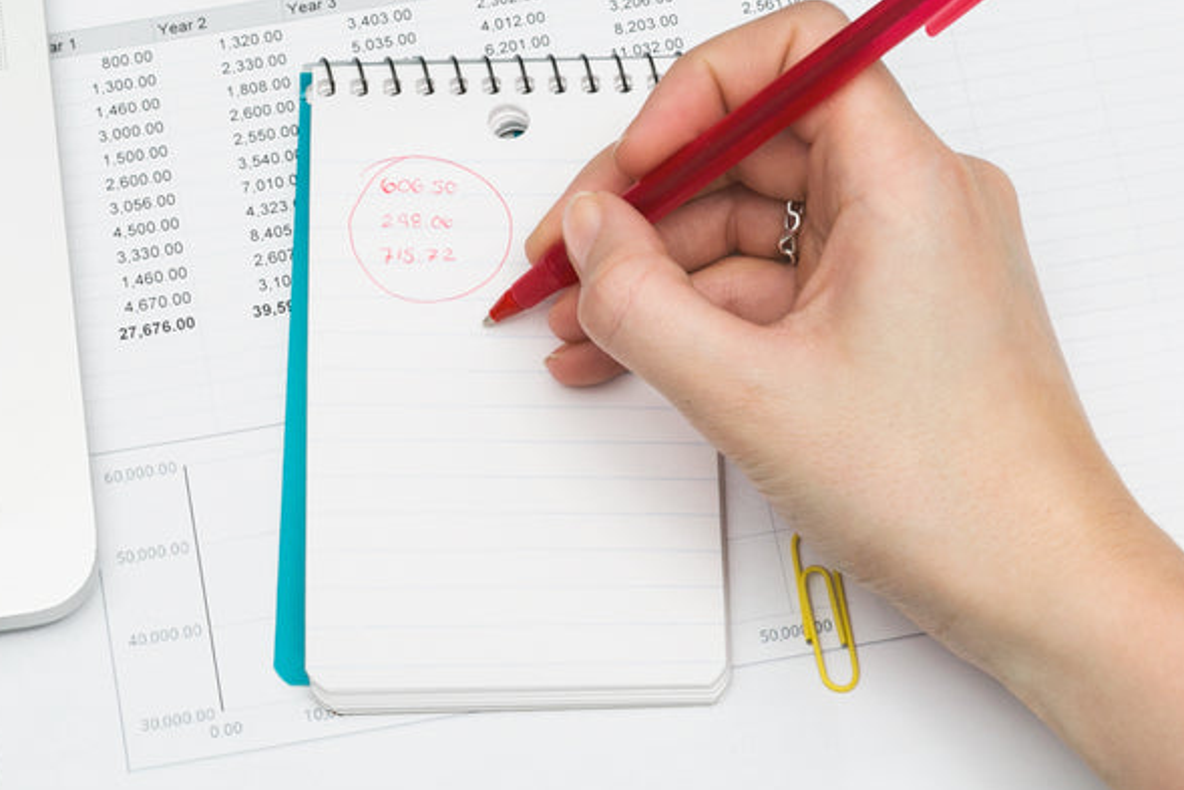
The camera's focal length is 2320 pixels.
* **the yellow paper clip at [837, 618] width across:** 1.0 cm
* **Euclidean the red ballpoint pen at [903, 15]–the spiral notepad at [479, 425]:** 11.7 cm
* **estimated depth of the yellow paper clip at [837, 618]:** 45.6 cm
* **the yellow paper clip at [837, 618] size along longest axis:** 3.2 cm
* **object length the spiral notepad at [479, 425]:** 12.9 cm
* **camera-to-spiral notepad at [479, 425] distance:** 45.8 cm
